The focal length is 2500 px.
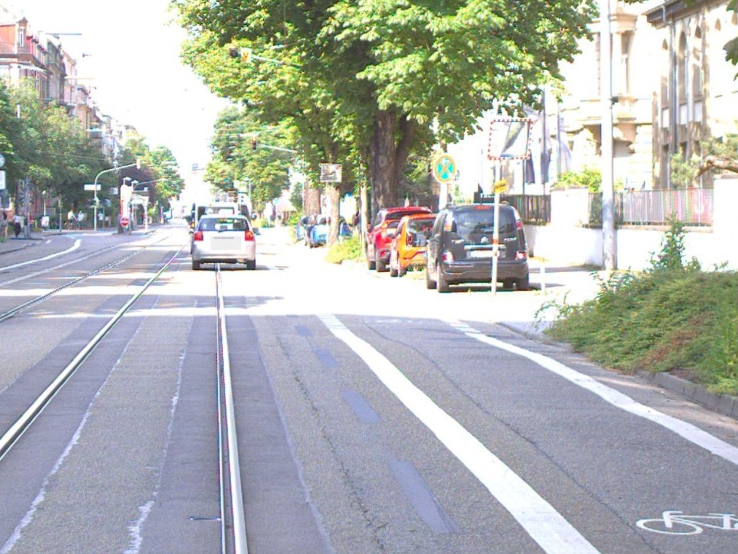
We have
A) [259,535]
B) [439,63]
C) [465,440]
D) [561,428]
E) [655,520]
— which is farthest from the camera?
[439,63]

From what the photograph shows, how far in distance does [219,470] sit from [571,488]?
2149mm

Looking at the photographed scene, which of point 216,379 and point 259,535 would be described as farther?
point 216,379

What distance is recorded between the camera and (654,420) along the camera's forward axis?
20.0 metres

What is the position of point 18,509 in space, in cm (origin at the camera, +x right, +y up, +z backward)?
(-189, -124, -1338)

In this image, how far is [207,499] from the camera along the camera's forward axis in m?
13.8

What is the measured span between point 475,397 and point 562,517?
8730mm

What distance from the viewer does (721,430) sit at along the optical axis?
19.6 metres

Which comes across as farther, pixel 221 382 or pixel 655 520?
pixel 221 382

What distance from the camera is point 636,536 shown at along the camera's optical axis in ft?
42.0

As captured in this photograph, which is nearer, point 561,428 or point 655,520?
point 655,520

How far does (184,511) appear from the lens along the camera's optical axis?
43.6ft

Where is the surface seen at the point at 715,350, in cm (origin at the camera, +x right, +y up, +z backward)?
(300, -64, -2191)

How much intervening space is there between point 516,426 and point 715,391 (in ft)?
10.9

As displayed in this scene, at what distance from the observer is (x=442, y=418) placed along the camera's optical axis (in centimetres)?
1966

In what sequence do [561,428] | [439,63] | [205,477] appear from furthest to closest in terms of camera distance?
[439,63] > [561,428] > [205,477]

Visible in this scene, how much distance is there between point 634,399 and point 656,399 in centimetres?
42

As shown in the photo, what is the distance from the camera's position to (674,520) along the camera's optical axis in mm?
13500

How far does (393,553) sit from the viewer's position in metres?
11.8

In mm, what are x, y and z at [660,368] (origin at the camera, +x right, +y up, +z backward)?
(2843, -888, -24606)

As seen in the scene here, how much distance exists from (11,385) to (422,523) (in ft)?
35.3

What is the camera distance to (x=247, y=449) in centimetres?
1726

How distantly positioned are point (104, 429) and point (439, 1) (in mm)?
36897
